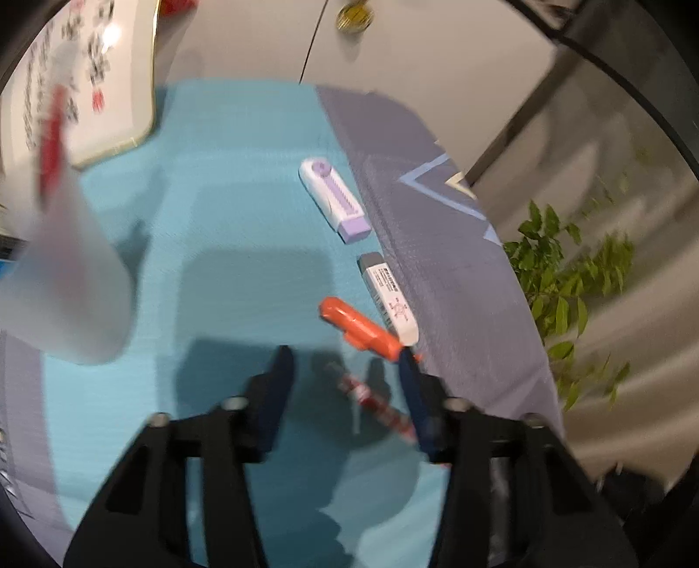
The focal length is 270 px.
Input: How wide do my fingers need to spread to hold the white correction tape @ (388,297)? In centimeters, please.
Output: 1.8cm
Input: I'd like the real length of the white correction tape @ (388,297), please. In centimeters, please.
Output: 6.5cm
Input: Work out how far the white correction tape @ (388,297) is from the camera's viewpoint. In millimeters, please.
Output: 160mm
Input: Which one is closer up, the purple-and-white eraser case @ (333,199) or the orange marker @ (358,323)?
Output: The orange marker
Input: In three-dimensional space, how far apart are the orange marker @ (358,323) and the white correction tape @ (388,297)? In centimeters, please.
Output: 2.7cm
